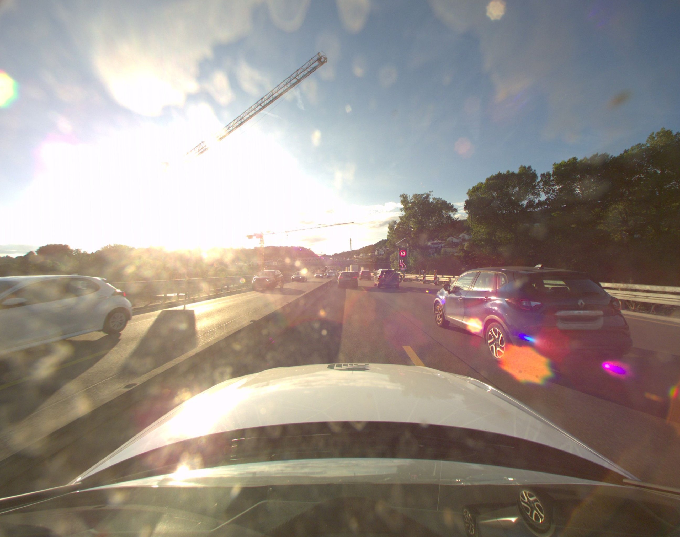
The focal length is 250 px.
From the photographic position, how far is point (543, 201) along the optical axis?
54270 millimetres

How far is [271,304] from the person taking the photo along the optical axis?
38.2ft

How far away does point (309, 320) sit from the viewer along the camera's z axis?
760cm

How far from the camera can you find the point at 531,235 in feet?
159

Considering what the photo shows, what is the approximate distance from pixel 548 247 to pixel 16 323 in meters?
63.9

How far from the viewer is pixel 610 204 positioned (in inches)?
1983

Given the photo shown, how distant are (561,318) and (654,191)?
64.8 m

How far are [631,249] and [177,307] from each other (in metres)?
58.9

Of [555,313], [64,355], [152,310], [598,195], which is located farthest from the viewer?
[598,195]

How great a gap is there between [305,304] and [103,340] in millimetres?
5685

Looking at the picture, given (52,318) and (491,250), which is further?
(491,250)

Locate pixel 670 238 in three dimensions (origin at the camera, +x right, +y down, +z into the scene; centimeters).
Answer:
(5574, -475, 4346)

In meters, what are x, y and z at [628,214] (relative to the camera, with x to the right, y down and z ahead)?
(53.06, -9.77, 47.63)

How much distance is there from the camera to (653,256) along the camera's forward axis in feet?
130

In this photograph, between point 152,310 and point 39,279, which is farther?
point 152,310

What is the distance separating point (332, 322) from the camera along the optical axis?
7.41 metres

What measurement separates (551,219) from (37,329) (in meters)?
71.3

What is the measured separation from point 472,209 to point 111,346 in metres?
69.5

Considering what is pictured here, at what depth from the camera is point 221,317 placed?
27.4ft

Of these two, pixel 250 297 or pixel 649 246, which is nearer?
pixel 250 297

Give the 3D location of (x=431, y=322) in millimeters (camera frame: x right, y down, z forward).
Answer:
(2460, 1535, 7183)

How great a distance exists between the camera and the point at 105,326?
6.01 m

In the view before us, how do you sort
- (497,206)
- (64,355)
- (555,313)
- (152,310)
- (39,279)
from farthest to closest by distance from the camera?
(497,206), (152,310), (39,279), (64,355), (555,313)
